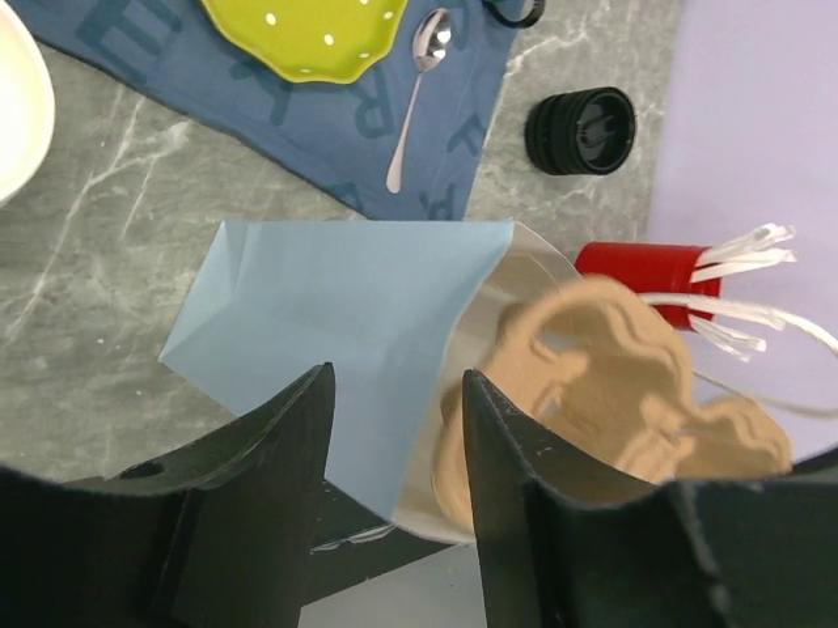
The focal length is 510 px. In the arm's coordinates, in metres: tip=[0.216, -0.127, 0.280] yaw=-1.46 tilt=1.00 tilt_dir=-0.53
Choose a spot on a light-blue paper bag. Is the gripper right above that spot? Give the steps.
Light-blue paper bag: at (400, 304)
Going straight down, the gripper lands at: (140, 299)
Gap right in the picture ≈ 0.029 m
Gap up in the picture ≈ 0.017 m
Picture right, in the arm's axes = (cos(yaw), sin(yaw)) = (cos(-1.46), sin(-1.46)) = (0.111, -0.994)
Picture up, in the arm's axes = (-sin(yaw), cos(yaw)) = (0.994, 0.111)
Move = gap right × picture right + gap up × picture up = 0.029 × (0.111, -0.994) + 0.017 × (0.994, 0.111) = (0.020, -0.027) m
Goal = tip + move = (0.216, -0.127) + (0.020, -0.027) = (0.236, -0.154) m
Length of the move = √(0.020² + (-0.027)²) = 0.034 m
Lined up (within 0.02 m)? 0.034 ≥ 0.02, so no
